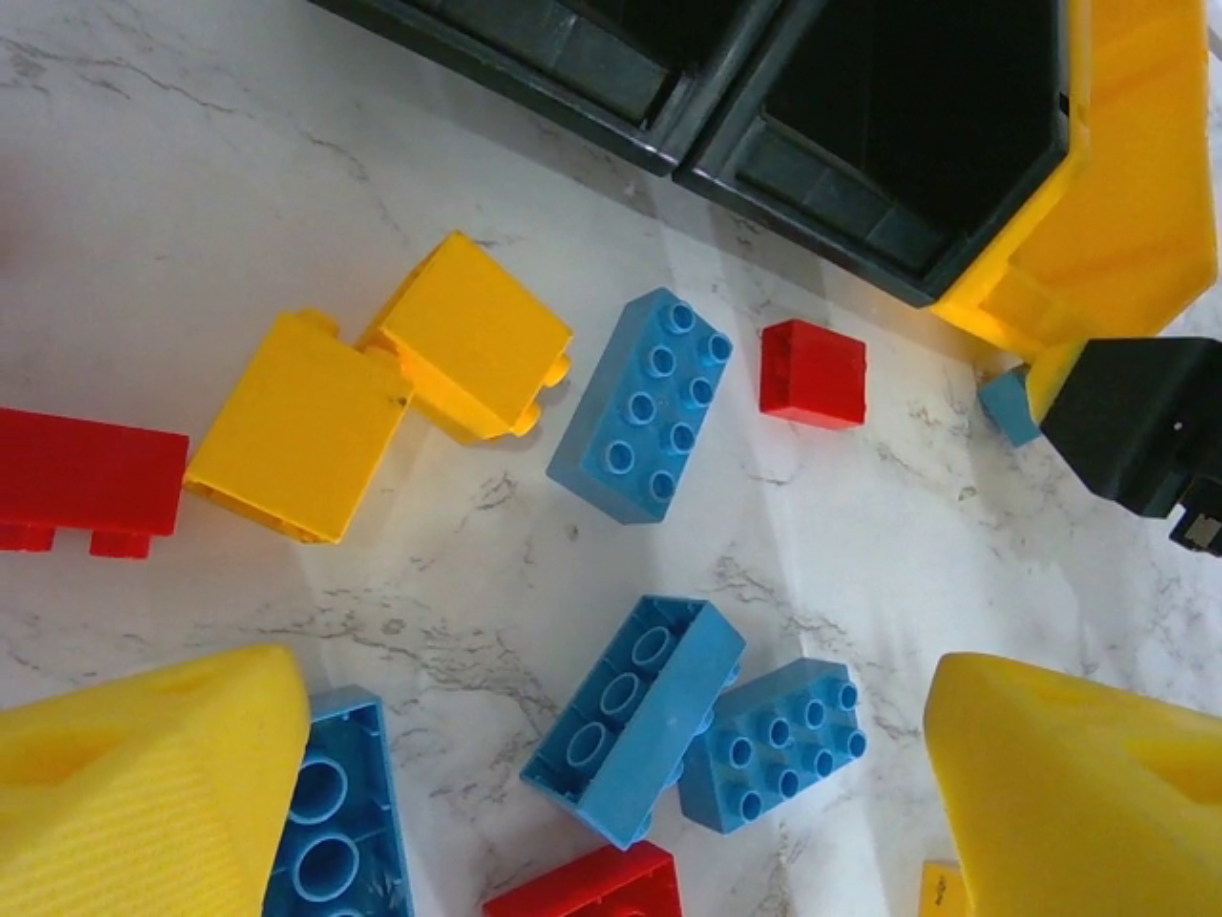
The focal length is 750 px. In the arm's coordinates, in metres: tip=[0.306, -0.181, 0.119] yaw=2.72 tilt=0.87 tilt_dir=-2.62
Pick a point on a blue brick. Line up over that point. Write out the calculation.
Blue brick: pixel (625, 447)
Where the gripper would land: (366, 627)
Error right in the picture ~ 0.060 m
Error up in the picture ~ 0.047 m
Picture right, in the arm's axes = (cos(yaw), sin(yaw)) = (cos(2.72), sin(2.72)) = (-0.912, 0.409)
Picture up, in the arm's axes = (-sin(yaw), cos(yaw)) = (-0.409, -0.912)
Move = error right * picture right + error up * picture up = 0.060 * (-0.912, 0.409) + 0.047 * (-0.409, -0.912) = (-0.074, -0.018) m
New position = tip + move = (0.306, -0.181) + (-0.074, -0.018) = (0.232, -0.199) m
Length of the move = sqrt((-0.074)**2 + (-0.018)**2) = 0.076 m
Already lined up (within 0.02 m)? 0.076 >= 0.02, so no
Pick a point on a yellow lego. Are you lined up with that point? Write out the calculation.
Yellow lego: pixel (478, 344)
Where the gripper would land: (366, 627)
Error right in the picture ~ 0.012 m
Error up in the picture ~ 0.066 m
Picture right, in the arm's axes = (cos(yaw), sin(yaw)) = (cos(2.72), sin(2.72)) = (-0.912, 0.409)
Picture up, in the arm's axes = (-sin(yaw), cos(yaw)) = (-0.409, -0.912)
Move = error right * picture right + error up * picture up = 0.012 * (-0.912, 0.409) + 0.066 * (-0.409, -0.912) = (-0.038, -0.055) m
New position = tip + move = (0.306, -0.181) + (-0.038, -0.055) = (0.268, -0.236) m
Length of the move = sqrt((-0.038)**2 + (-0.055)**2) = 0.067 m
Lined up (within 0.02 m)? 0.067 >= 0.02, so no
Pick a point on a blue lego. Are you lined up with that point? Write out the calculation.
Blue lego: pixel (783, 730)
Where the gripper would land: (366, 627)
Error right in the picture ~ 0.120 m
Error up in the picture ~ -0.034 m
Picture right, in the arm's axes = (cos(yaw), sin(yaw)) = (cos(2.72), sin(2.72)) = (-0.912, 0.409)
Picture up, in the arm's axes = (-sin(yaw), cos(yaw)) = (-0.409, -0.912)
Move = error right * picture right + error up * picture up = 0.120 * (-0.912, 0.409) + (-0.034) * (-0.409, -0.912) = (-0.096, 0.080) m
New position = tip + move = (0.306, -0.181) + (-0.096, 0.080) = (0.210, -0.101) m
Length of the move = sqrt((-0.096)**2 + 0.080**2) = 0.125 m
Lined up (within 0.02 m)? 0.125 >= 0.02, so no
